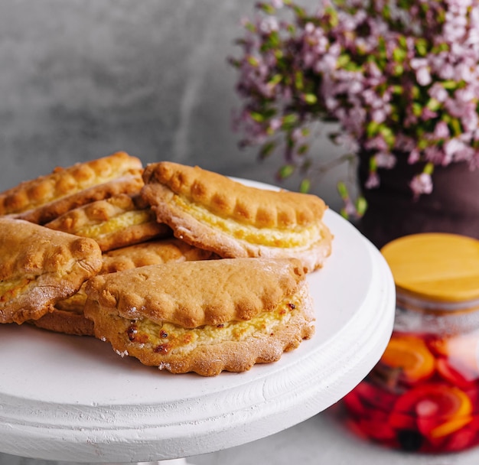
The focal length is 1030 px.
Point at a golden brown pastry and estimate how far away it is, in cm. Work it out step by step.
Location: (204, 313)
Opposite edges: (85, 313), (312, 311)
Size in pixels = sqrt((312 - 85)^2 + (313 - 311)^2) = 227 px
Actual size ≈ 12.0 cm
Depth = focal length * actual size / size in pixels = 1030 * 12.0 / 227 = 54.4 cm
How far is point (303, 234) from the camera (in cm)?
63.0
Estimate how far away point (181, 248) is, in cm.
60.3
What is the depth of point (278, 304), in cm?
56.4
